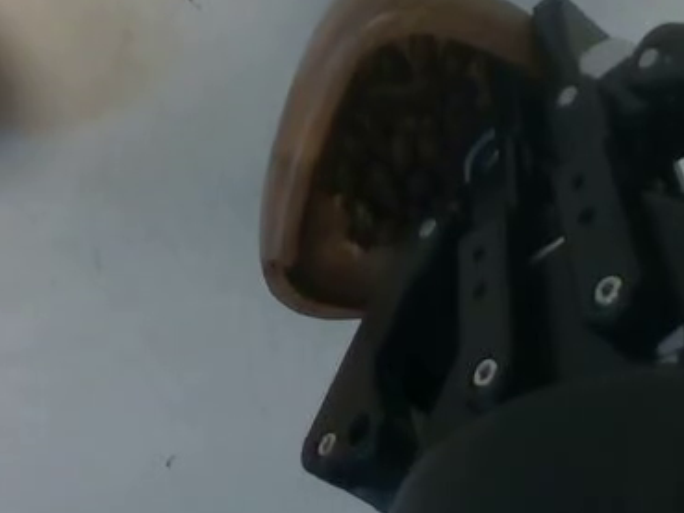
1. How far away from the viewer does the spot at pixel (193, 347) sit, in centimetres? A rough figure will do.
53 centimeters
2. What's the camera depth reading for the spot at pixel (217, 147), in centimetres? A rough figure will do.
42 centimeters
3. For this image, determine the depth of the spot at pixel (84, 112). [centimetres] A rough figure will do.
41 centimeters
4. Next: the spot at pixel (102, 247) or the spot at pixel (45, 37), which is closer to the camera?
the spot at pixel (45, 37)
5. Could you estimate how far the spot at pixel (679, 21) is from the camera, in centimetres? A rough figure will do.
36 centimeters
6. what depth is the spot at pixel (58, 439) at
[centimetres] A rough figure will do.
61 centimeters
